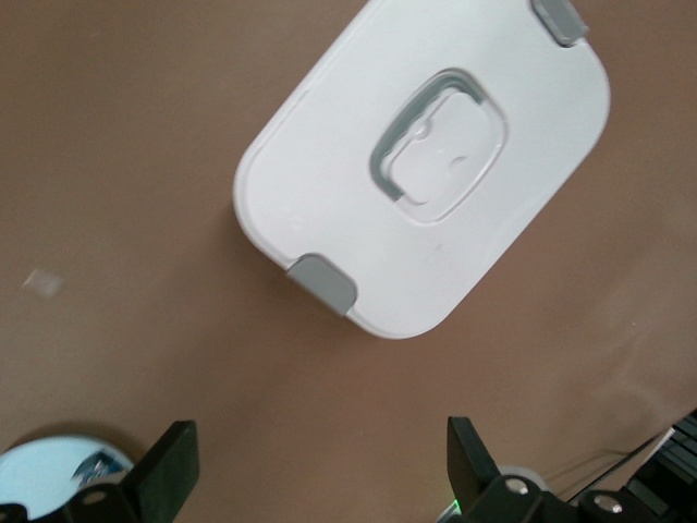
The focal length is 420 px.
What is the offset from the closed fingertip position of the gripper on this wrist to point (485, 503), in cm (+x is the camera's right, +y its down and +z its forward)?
(4.1, -0.7, -6.7)

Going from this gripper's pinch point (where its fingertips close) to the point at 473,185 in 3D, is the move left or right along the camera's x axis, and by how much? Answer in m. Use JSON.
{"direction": "right", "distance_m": 0.121}

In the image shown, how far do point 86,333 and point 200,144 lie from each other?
255 millimetres

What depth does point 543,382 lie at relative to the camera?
2.120 ft

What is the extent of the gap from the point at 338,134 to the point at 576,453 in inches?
26.33

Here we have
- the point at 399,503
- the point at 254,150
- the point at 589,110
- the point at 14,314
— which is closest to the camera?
the point at 254,150

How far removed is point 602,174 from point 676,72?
0.551ft

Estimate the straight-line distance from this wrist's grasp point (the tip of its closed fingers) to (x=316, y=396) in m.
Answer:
0.419

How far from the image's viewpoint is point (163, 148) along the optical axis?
1.501 feet

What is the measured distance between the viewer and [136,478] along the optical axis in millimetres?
115

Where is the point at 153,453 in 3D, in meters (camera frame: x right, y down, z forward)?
(-0.059, 0.056, 0.125)

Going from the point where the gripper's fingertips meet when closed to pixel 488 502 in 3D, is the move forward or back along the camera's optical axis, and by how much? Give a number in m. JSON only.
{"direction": "back", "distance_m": 0.066}

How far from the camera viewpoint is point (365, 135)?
0.353m

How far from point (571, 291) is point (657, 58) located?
334mm

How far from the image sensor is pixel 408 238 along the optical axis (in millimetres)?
380

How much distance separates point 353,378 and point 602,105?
0.424m

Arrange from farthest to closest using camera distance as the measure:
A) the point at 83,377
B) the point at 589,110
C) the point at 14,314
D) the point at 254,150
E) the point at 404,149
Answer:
the point at 83,377 → the point at 14,314 → the point at 589,110 → the point at 404,149 → the point at 254,150

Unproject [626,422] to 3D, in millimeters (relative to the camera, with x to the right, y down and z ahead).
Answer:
(464, 263, 706)

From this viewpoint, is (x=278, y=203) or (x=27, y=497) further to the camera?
(x=27, y=497)

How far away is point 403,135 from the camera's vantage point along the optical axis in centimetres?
36.0

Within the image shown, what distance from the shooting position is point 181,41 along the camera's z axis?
43.8cm

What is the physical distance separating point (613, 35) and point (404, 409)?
57.2 cm

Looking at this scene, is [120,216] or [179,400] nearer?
[120,216]

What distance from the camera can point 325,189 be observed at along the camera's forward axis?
0.355 metres

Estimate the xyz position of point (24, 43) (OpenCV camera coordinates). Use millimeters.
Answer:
(-319, -217, 409)

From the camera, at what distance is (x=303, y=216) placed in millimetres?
355

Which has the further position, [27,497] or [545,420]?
[545,420]
